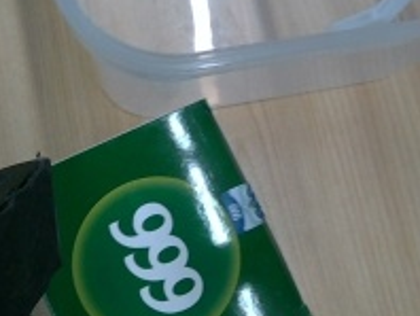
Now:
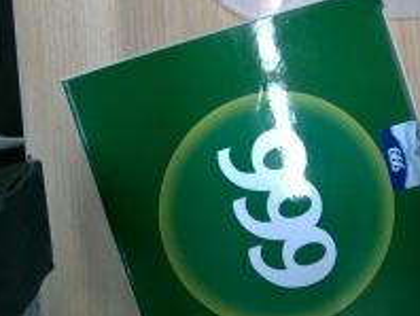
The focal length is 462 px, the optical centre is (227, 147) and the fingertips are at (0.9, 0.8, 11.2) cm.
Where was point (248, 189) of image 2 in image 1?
[133, 247]
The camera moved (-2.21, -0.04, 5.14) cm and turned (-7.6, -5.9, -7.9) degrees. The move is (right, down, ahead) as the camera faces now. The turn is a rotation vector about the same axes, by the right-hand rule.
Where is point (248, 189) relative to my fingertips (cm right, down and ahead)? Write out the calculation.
In image 1: (133, 247)
Lens distortion: small
Without the rotation = (133, 247) rotated by (7.6, 5.9, 7.9) degrees = (175, 173)
Shift in x = 175 − 248 = -73 px
Pixels from centre = 175 − 227 = -52 px
Depth = (focal length × move right − pixels from centre × move ahead) / shift = (462 × (-2.21) − (-52) × 5.14) / (-73) = (-1021.02 − (-267.28)) / (-73) = -753.74 / (-73) = 10.3 cm
Right of the camera = (x − centre x) × depth / focal length = (248 − 227) × 10.3 / 462 = 0.5 cm
Down from the camera = (y − centre y) × depth / focal length = (189 − 147) × 10.3 / 462 = 0.9 cm
Offset = (right, down, depth) − fingertips = (0.5, 0.9, 10.3) − (0.9, 0.8, 11.2) = (-0.4, 0.1, -0.9) cm
Between the fingers? yes
